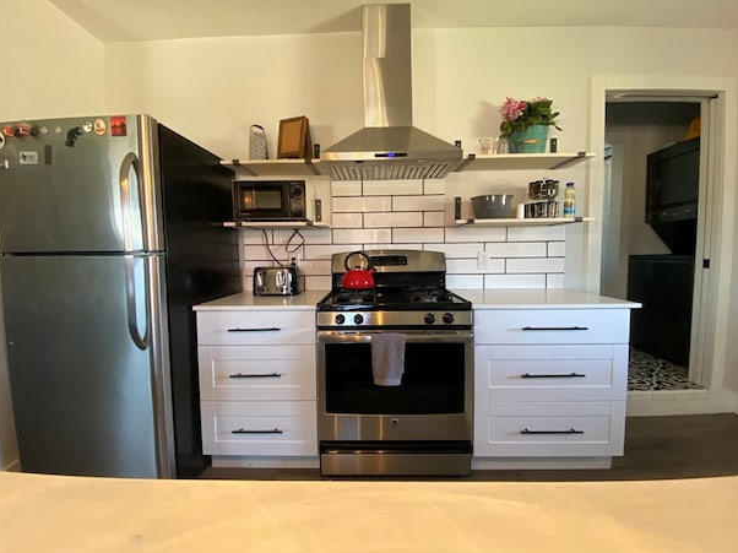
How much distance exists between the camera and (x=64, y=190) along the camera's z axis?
150 centimetres

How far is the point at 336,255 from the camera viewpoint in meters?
2.28

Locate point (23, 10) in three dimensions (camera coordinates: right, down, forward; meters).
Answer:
(-1.83, -1.41, 1.82)

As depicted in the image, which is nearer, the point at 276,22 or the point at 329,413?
the point at 329,413

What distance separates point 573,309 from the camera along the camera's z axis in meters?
1.71

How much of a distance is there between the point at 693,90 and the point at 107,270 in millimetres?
3535

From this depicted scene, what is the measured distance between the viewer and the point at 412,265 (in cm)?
224

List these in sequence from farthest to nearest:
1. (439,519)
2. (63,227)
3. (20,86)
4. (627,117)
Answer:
1. (627,117)
2. (20,86)
3. (63,227)
4. (439,519)

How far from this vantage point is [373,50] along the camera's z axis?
1998 millimetres

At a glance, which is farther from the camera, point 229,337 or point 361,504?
point 229,337

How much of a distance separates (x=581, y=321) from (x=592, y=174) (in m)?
1.11

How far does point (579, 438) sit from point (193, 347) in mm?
2029

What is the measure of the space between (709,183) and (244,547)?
326 cm

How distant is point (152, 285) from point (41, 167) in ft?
2.30

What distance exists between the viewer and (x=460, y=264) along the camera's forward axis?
232cm

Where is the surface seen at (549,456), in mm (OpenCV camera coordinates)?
(952, 946, 1823)

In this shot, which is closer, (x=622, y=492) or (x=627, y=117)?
(x=622, y=492)

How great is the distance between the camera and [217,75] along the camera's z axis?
7.56ft

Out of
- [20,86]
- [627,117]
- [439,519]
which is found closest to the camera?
[439,519]

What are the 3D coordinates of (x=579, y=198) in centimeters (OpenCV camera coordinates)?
(138, -52, 227)

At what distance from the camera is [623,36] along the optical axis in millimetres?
2213

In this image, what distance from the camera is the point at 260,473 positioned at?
1.84m

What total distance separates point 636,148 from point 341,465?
13.7 feet
